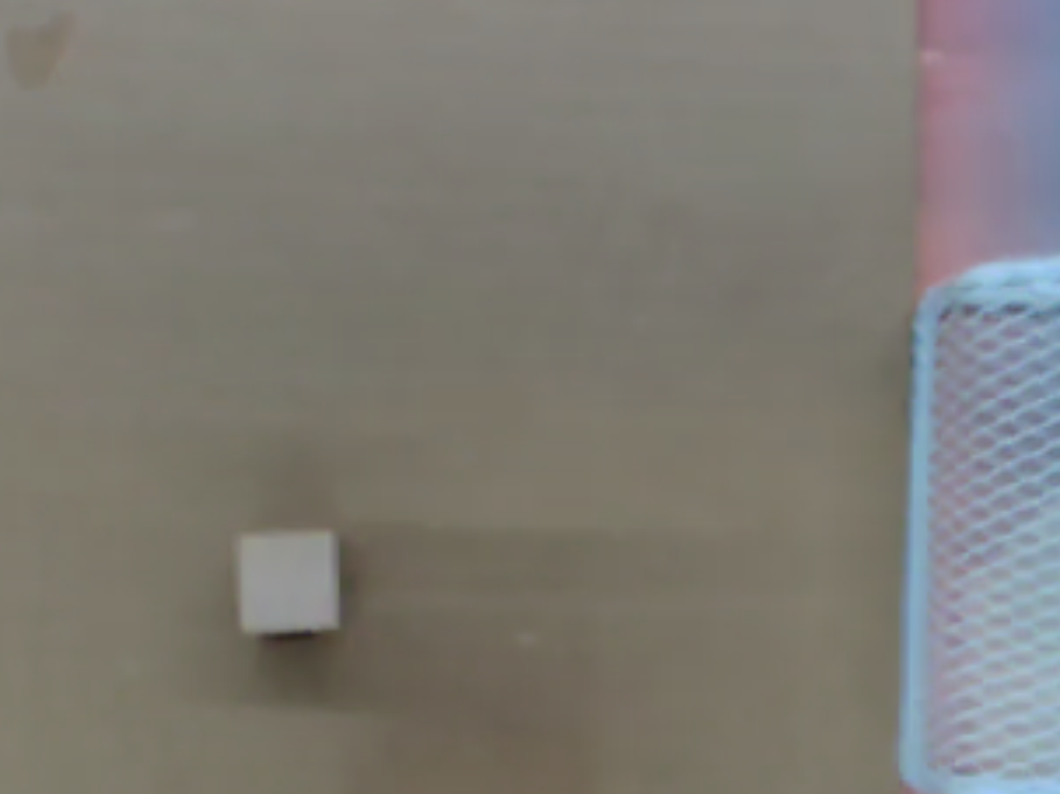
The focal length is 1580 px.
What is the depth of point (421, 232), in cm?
33.8
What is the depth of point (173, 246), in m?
0.33
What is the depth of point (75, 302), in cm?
33.1
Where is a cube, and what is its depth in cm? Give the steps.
Location: (292, 582)
Edges: (236, 582), (341, 582)
Size in the image = 341 - 236 = 105 px
Actual size ≈ 2.1 cm
Depth = focal length * actual size / size in the image = 1580 * 2.1 / 105 = 31.6 cm
